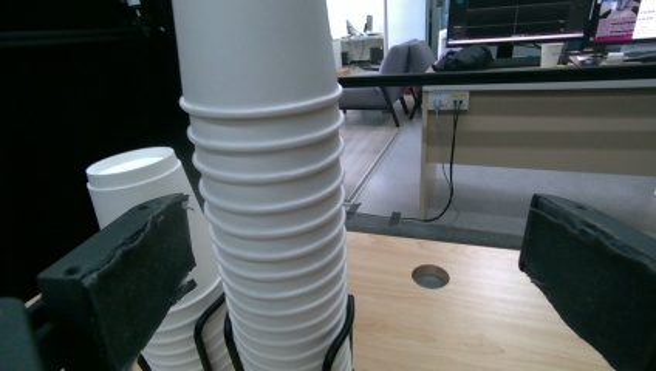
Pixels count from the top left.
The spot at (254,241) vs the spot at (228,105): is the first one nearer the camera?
No.
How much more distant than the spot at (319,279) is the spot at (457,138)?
1.333 meters.
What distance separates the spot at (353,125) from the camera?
3.492 meters.
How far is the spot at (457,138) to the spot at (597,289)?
1.585 meters.
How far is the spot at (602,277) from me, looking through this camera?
0.065 meters.
